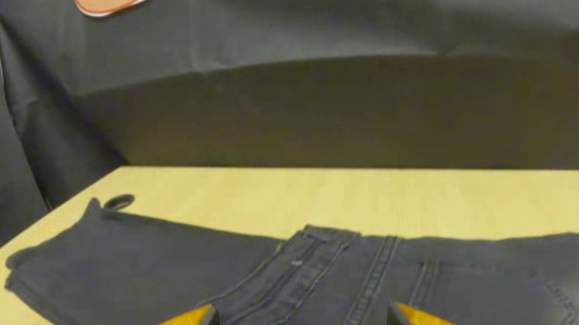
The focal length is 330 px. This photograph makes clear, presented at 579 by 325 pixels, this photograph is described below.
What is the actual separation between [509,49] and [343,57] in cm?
20.4

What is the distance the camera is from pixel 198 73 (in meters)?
0.415

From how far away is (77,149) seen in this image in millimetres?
591

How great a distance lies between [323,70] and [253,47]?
0.094m

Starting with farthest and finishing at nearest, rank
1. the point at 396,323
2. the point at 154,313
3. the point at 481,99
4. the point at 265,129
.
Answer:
the point at 265,129
the point at 481,99
the point at 154,313
the point at 396,323

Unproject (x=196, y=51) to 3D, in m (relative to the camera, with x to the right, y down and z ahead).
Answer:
(-0.126, -0.171, 0.405)

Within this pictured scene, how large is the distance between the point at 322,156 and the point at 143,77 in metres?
0.302

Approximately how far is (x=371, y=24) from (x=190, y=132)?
12.58 inches

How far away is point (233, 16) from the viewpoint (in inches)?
14.65

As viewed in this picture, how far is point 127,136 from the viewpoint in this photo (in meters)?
0.533

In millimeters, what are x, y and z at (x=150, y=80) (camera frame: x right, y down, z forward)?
(-208, -141, 440)

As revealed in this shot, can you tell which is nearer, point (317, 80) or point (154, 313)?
point (154, 313)

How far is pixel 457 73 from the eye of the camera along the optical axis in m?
0.333

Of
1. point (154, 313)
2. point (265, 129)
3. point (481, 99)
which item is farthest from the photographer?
point (265, 129)

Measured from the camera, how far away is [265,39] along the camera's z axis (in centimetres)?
37.4

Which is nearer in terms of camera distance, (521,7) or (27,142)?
(521,7)

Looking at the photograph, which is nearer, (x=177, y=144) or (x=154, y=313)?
(x=154, y=313)

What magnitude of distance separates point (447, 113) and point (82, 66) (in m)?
0.583

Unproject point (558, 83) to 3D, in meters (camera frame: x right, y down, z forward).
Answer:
(0.339, -0.122, 0.297)

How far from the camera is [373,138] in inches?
16.69

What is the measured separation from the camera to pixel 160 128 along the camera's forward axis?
50.1 cm

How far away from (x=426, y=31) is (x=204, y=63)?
0.282 m

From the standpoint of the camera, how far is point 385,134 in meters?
0.415
